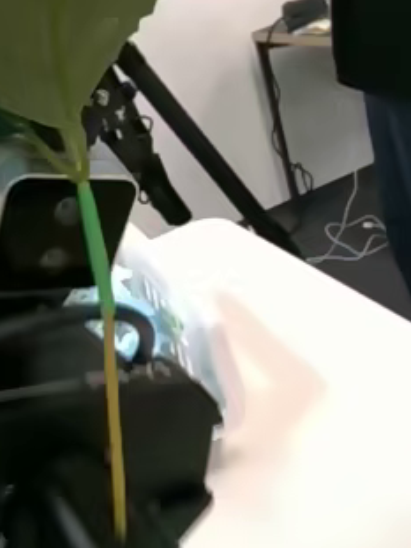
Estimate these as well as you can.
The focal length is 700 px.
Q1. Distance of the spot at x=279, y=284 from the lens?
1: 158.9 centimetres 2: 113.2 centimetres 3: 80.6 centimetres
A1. 3

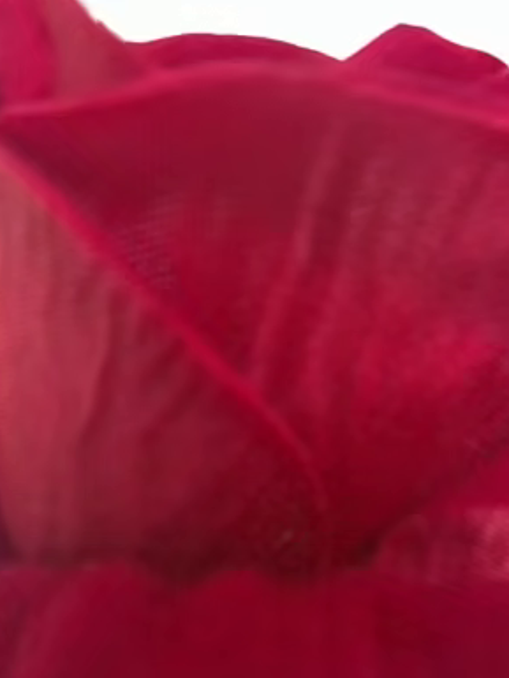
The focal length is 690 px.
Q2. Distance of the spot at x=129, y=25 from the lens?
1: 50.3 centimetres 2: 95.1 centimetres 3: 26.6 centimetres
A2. 3

